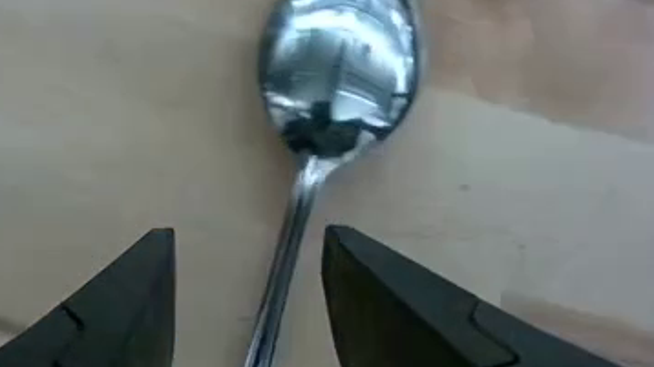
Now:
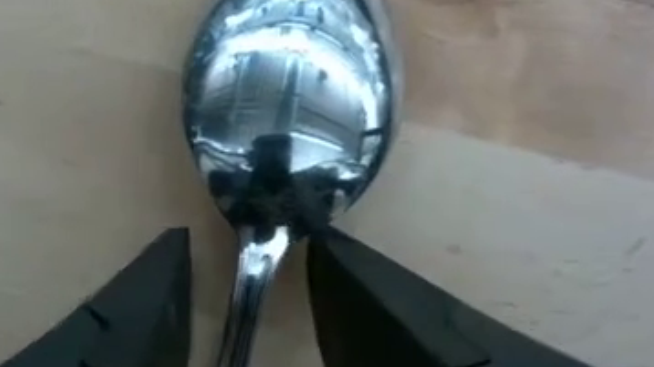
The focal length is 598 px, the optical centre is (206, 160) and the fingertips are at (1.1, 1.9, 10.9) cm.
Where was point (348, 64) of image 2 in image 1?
[386, 41]
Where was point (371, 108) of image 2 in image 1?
[401, 76]
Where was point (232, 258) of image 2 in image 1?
[292, 171]
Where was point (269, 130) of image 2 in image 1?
[322, 88]
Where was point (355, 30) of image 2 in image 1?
[394, 14]
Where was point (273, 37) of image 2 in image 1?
[329, 17]
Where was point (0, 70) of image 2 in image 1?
[121, 36]
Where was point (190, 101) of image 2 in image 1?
[263, 64]
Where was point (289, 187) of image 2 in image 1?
[335, 128]
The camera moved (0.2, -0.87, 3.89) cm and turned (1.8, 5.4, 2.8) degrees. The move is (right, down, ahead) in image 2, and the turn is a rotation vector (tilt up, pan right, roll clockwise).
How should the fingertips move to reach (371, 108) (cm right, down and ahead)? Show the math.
Match in image 1: (401, 76)
Lens distortion: small
With the camera's turn undone = (401, 76) rotated by (-1.8, -5.4, -2.8) degrees = (336, 89)
Parallax in x = 336 - 371 = -35 px
Pixels from centre = 336 - 206 = 130 px
Depth = (focal length · move right - pixels from centre · move ahead) / parallax = (598 · 0.2 - 130 · 3.89) / (-35) = (119.6 - 505.7) / (-35) = -386.1 / (-35) = 11.0 cm
Right of the camera = (x - centre x) · depth / focal length = (371 - 206) · 11.0 / 598 = 3.0 cm
Down from the camera = (y - centre y) · depth / focal length = (108 - 160) · 11.0 / 598 = -1.0 cm
From the fingertips = (right, down, depth) - fingertips = (3.0, -1.0, 11.0) - (1.1, 1.9, 10.9) = (1.9, -2.9, 0.1) cm
Between the fingers? no
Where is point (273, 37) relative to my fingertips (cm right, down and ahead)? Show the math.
Match in image 1: (329, 17)
Lens distortion: small, but the point shifts too little to triangulate reliably
Depth by eye ≈ 10.4 cm
Right of the camera = (x - centre x) · depth / focal length = (273 - 206) · 10.4 / 598 = 1.2 cm
Down from the camera = (y - centre y) · depth / focal length = (37 - 160) · 10.4 / 598 = -2.1 cm
From the fingertips = (right, down, depth) - fingertips = (1.2, -2.1, 10.4) - (1.1, 1.9, 10.9) = (0.1, -4.0, -0.5) cm
Between the fingers? no
